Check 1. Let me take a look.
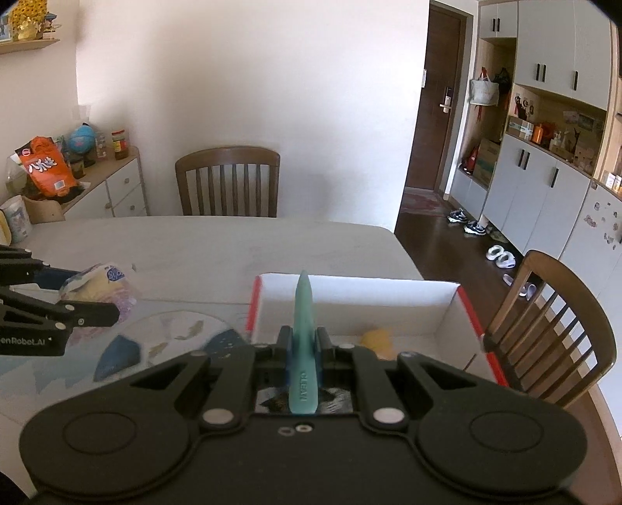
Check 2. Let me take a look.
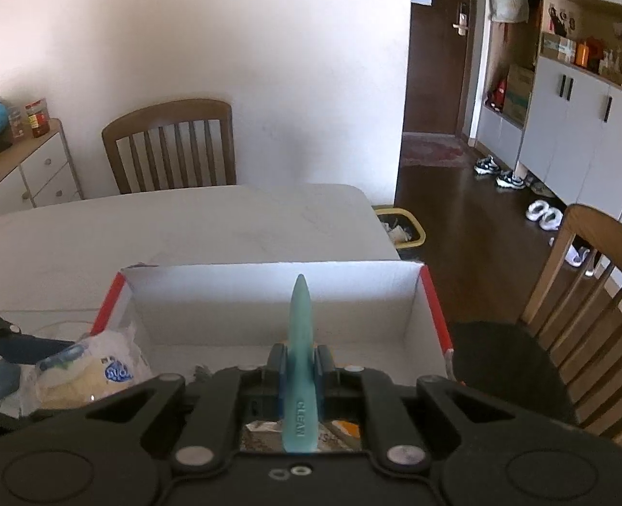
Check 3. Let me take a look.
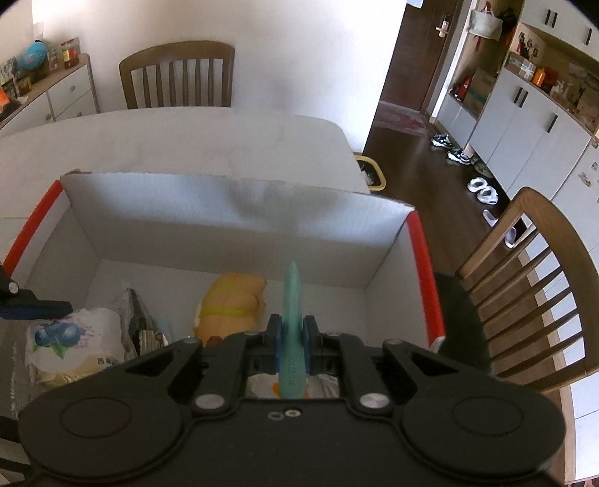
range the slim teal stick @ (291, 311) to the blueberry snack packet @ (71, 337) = 12.9 centimeters
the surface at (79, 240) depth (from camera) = 20.3 centimeters
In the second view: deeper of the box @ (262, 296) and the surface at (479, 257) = The surface at (479, 257)
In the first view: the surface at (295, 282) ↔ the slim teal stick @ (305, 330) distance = 24.2 centimeters
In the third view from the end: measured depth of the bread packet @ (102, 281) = 16.7 centimeters
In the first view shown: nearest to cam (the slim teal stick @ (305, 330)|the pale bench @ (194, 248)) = The slim teal stick
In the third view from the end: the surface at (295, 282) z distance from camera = 37.0 centimeters
